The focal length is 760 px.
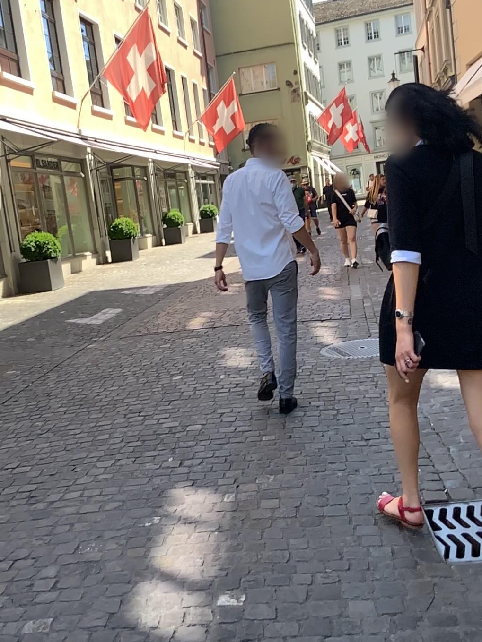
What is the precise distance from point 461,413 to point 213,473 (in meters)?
1.41

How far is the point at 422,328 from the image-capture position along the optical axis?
8.39 feet

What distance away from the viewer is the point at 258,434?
14.2ft

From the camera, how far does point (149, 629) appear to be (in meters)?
2.44

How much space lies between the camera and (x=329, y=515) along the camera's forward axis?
3190 mm

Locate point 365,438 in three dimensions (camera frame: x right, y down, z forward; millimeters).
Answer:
(680, 638, 4153)

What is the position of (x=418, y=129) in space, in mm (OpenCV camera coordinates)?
(593, -639, 2514)

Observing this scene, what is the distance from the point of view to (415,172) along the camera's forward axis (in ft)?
8.09

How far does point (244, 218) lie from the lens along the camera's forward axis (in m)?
4.47

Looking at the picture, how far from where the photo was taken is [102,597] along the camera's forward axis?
2671mm

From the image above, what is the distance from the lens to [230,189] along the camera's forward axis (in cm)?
456

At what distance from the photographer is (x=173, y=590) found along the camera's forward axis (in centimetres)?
267

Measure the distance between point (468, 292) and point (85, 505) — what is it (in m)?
2.06

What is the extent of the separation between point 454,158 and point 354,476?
1.71m

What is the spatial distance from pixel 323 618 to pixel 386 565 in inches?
16.8

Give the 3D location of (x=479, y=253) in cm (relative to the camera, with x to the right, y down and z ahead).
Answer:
(81, -23, 257)
